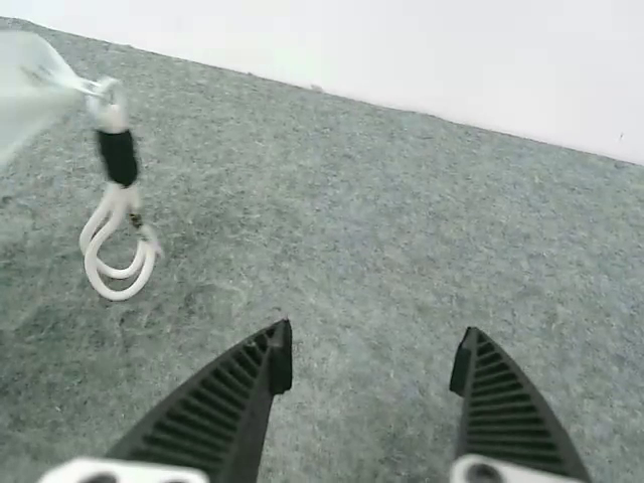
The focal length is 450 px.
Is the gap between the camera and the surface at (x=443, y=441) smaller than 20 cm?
no
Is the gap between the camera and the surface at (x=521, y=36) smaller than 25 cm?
no
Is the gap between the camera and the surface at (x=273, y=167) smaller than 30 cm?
no
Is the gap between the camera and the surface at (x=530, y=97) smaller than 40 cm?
no
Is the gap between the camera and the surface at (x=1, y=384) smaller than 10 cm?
no
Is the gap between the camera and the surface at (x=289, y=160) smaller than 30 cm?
no
